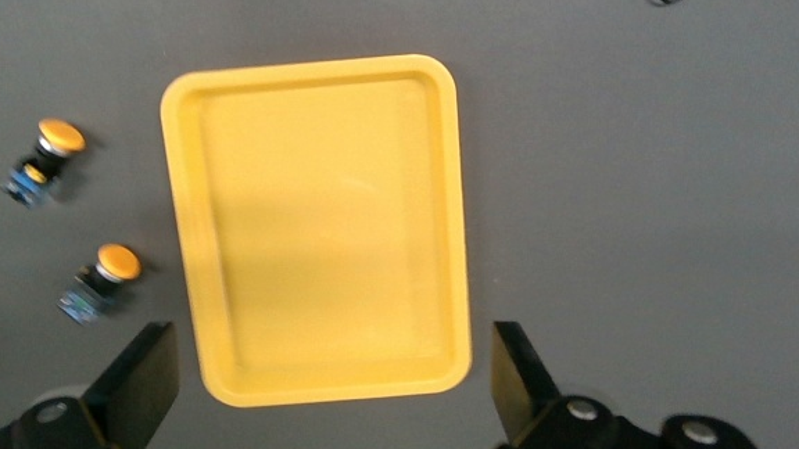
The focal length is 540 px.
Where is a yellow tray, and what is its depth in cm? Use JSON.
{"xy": [319, 232], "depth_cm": 53.2}
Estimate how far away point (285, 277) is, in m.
0.542
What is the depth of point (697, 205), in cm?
52.5
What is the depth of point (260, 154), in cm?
51.7
